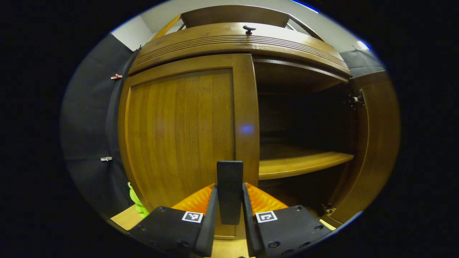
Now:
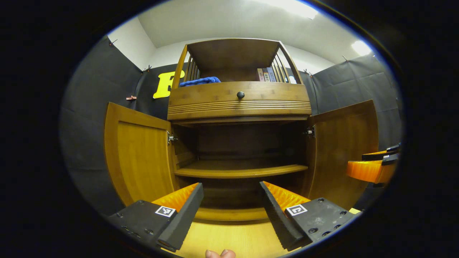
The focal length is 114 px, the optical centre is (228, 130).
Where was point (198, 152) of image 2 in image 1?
hidden
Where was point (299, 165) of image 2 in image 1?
[338, 153]
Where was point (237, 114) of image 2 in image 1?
[245, 48]
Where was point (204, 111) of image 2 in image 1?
[182, 49]
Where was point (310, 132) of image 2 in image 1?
[356, 99]
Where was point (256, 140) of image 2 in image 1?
[264, 120]
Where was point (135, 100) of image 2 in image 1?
[120, 79]
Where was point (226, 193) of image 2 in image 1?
hidden
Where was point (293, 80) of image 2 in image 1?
hidden
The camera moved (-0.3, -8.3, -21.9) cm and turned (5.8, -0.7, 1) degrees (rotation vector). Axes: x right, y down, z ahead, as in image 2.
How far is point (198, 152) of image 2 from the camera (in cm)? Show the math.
In image 1: hidden, so can't triangulate
Estimated depth ≈ 75.8 cm
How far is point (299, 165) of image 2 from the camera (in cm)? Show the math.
In image 1: (338, 153)
Lens distortion: too large to triangulate
Estimated depth ≈ 39.0 cm
